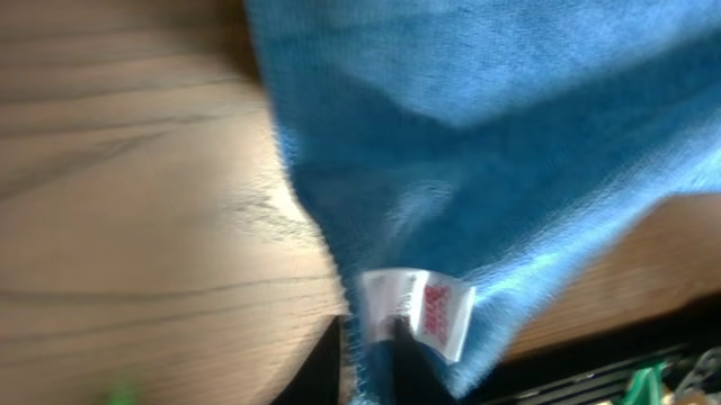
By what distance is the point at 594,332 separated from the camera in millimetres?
251

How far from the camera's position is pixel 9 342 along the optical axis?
149 mm

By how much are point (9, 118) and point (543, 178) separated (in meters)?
0.179

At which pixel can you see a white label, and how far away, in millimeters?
(423,309), 96 millimeters

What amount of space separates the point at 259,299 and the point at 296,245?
0.035 meters

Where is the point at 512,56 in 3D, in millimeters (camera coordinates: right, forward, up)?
(49, 121, 49)

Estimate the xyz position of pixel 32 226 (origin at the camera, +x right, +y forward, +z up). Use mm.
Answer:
(-114, 124, -8)

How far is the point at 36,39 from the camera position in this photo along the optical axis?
3.76 inches

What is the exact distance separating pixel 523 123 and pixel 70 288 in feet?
0.608

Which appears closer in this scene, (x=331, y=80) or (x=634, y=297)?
(x=331, y=80)

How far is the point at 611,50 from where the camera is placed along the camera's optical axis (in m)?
0.127

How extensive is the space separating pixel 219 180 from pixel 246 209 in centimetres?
1.5

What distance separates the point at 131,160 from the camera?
0.118 metres

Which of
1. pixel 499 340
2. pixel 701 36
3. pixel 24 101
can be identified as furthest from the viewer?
pixel 499 340

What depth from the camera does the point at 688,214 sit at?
0.199m

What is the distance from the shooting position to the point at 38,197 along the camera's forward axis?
0.119 metres

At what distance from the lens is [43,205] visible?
121mm

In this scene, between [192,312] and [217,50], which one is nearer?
[217,50]
